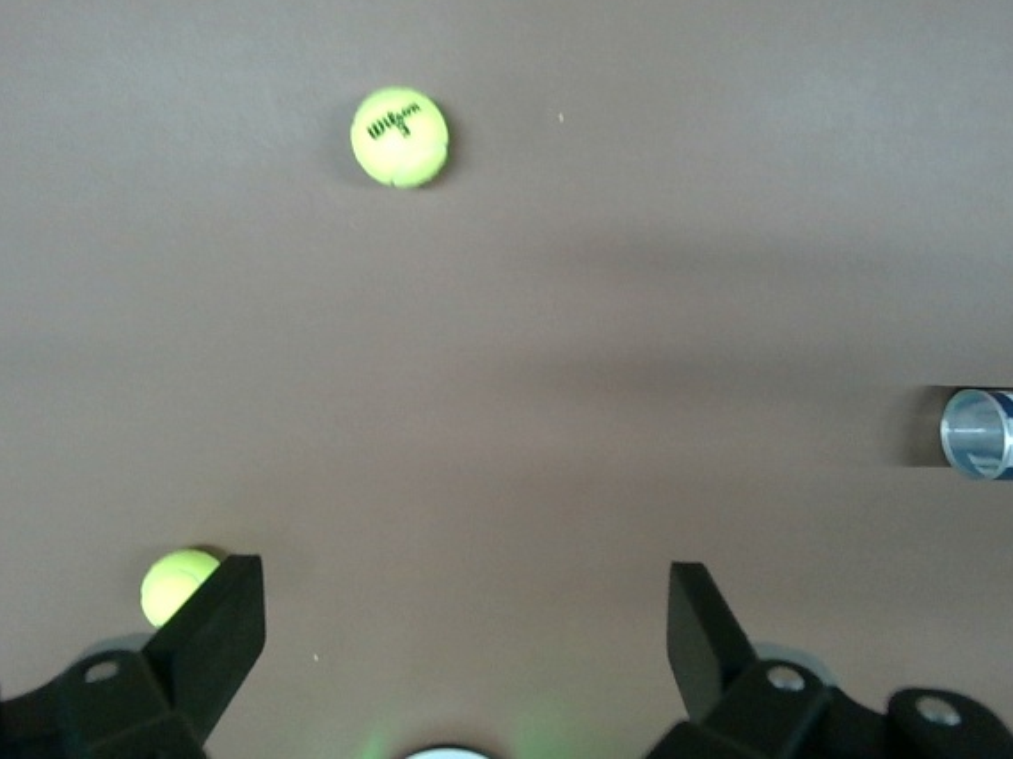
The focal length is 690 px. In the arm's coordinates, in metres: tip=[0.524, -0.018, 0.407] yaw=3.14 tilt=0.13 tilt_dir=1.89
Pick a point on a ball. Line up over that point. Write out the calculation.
Ball: pixel (400, 135)
Spot straight below the gripper: (477, 312)
Error right in the image: about -0.048 m
Error up in the image: about 0.136 m
Image right, in the arm's axes = (cos(yaw), sin(yaw)) = (cos(3.14), sin(3.14)) = (-1.000, 0.002)
Image up, in the arm's axes = (-sin(yaw), cos(yaw)) = (-0.002, -1.000)
Move = error right * image right + error up * image up = -0.048 * (-1.000, 0.002) + 0.136 * (-0.002, -1.000) = (0.048, -0.136) m
Goal = tip + move = (0.524, -0.018) + (0.048, -0.136) = (0.572, -0.154) m
Length of the move = sqrt(0.048^2 + (-0.136)^2) = 0.144 m
Lined up before moving (within 0.02 m)? 0.144 >= 0.02, so no
